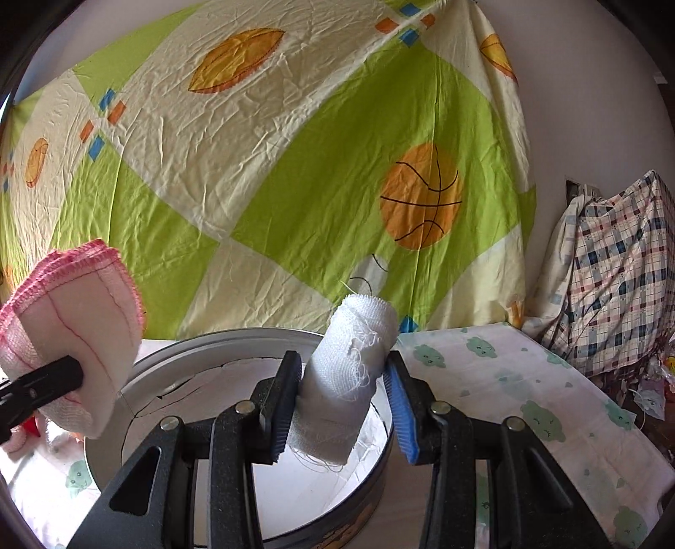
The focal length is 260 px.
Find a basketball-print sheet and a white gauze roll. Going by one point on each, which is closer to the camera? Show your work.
Basketball-print sheet: pixel (268, 161), depth ≈ 30.8 cm
White gauze roll: pixel (336, 391), depth ≈ 10.0 cm
Depths: 10.0 < 30.8
Answer: white gauze roll
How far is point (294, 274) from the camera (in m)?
0.388
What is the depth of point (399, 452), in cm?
19.5
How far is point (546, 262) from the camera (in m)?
0.400
